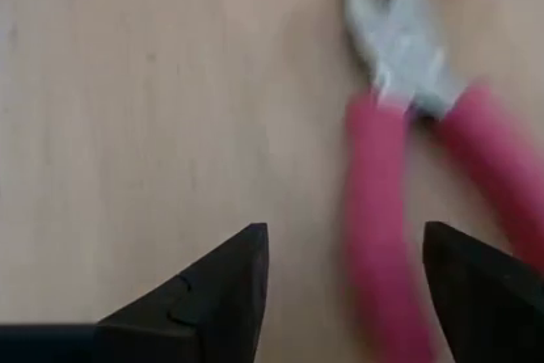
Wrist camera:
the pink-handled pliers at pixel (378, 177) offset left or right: Right by 1 centimetre
